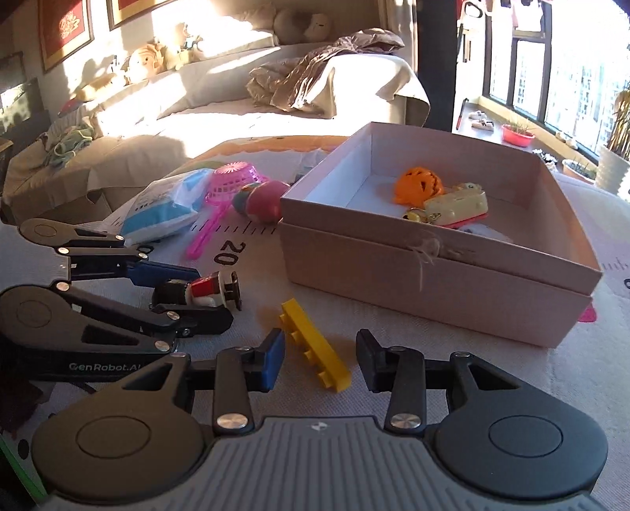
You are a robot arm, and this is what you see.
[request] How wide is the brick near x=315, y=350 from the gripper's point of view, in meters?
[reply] 0.015 m
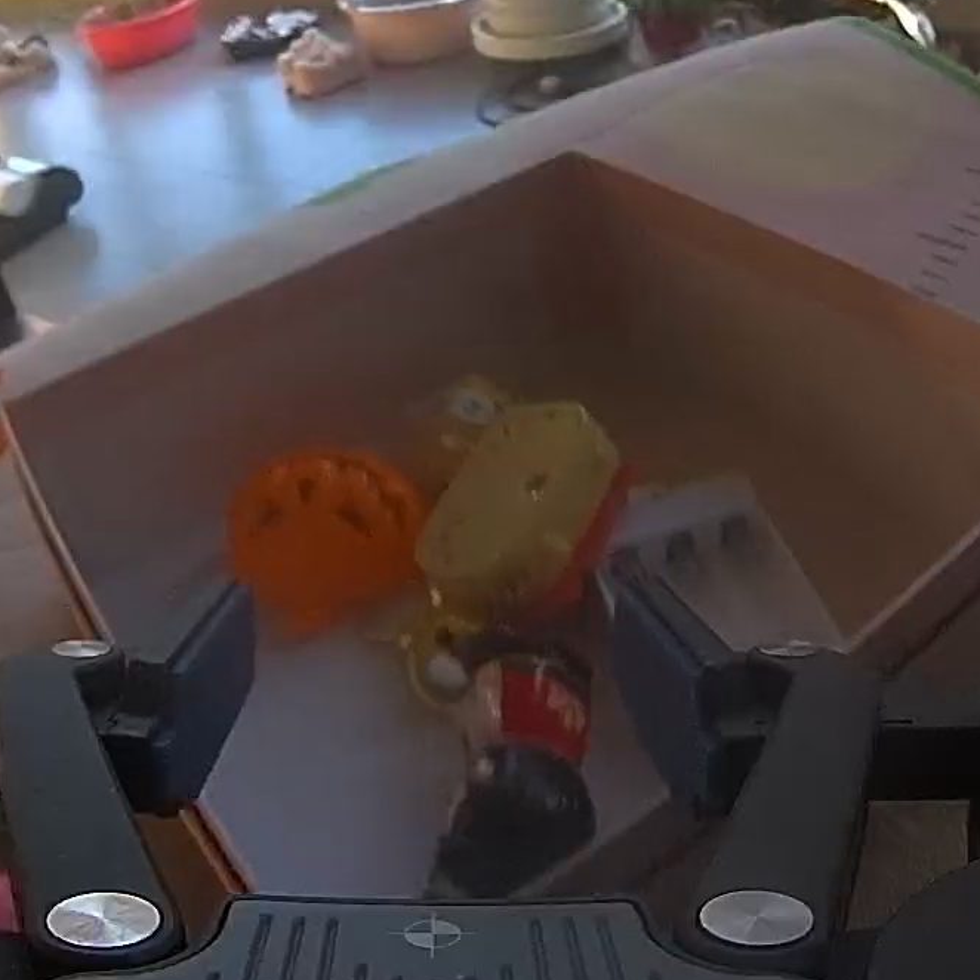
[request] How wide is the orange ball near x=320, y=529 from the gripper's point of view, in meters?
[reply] 0.054 m
